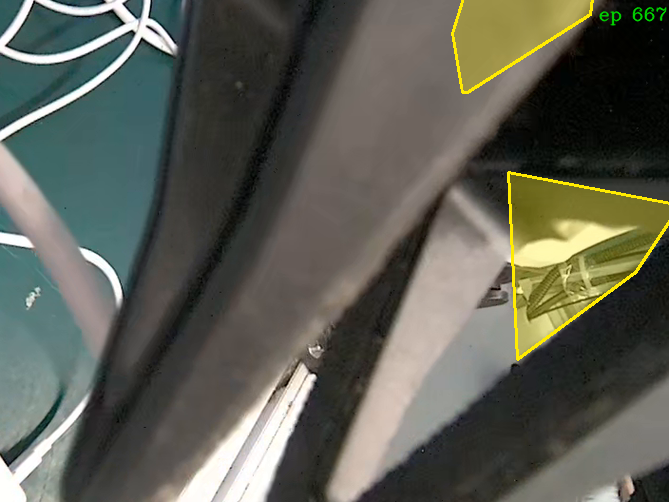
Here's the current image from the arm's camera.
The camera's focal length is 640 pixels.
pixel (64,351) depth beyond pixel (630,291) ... 26.5 cm.
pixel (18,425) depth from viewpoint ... 29.4 cm.
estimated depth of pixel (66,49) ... 35.9 cm.
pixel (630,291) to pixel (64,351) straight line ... 31.9 cm.
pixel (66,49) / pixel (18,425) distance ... 20.6 cm.
